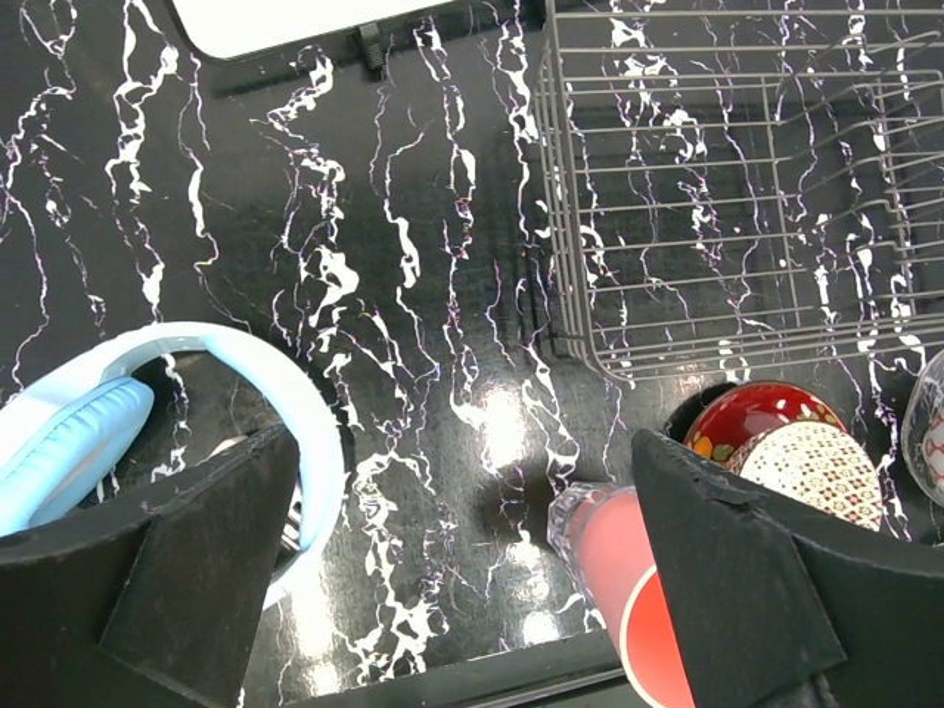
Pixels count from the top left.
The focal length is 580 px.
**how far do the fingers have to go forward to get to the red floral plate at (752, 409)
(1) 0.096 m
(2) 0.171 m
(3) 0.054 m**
(2) 0.171 m

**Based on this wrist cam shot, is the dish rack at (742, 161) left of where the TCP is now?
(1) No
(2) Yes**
(1) No

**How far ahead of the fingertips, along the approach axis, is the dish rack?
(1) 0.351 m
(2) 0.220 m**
(1) 0.351 m

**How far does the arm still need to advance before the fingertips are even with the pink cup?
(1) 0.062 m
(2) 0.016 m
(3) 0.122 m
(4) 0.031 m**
(1) 0.062 m

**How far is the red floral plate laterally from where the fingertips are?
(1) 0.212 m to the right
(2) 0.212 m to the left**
(1) 0.212 m to the right

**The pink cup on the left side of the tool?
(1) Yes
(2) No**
(2) No

